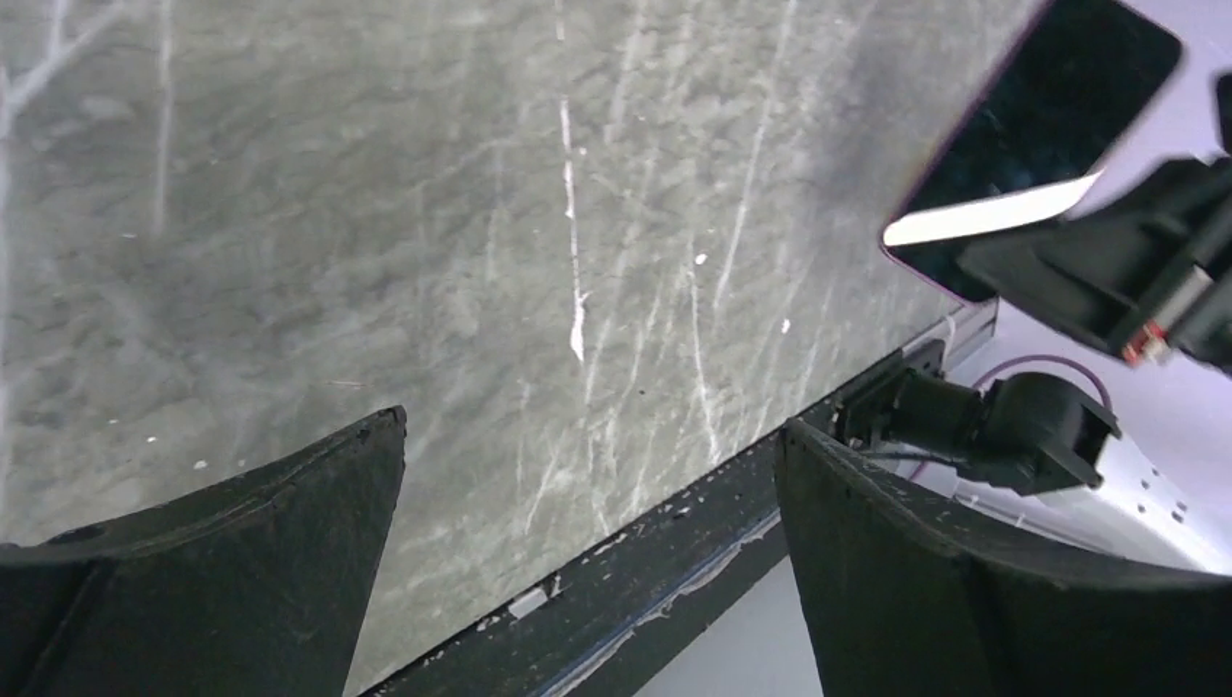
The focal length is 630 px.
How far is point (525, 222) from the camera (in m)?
0.244
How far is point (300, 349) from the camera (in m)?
0.197
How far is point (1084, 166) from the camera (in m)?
0.297
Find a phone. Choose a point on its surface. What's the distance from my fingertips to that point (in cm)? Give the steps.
Where the fingertips would meet: at (588, 426), depth ≈ 14.9 cm
Phone: at (1084, 76), depth ≈ 28.8 cm
Forward = object depth - fingertip depth = 28.8 - 14.9 = 13.9 cm
Right of the fingertips ≈ 22.5 cm
Down from the fingertips ≈ -14.6 cm
Distance = √(forward² + right² + down²) = √(13.9² + 22.5² + (-14.6)²) = 30.2 cm
